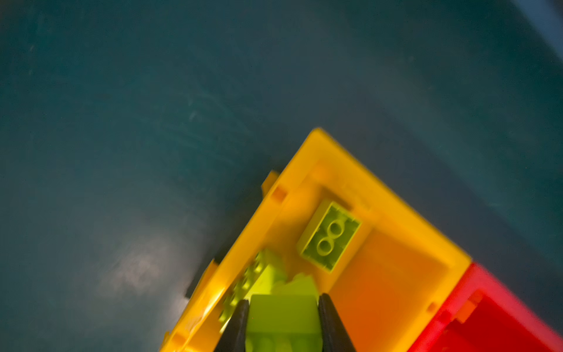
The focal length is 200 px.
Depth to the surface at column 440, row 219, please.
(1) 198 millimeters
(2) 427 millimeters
1
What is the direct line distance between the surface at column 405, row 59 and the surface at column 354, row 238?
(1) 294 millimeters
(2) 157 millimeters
2
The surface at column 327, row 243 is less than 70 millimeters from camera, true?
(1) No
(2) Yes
1
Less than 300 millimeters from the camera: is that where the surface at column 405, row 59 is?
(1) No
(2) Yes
2
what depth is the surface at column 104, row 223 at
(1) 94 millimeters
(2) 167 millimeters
2
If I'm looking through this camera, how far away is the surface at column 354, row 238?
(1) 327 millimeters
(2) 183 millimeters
2
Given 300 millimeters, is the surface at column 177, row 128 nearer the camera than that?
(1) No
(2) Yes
2
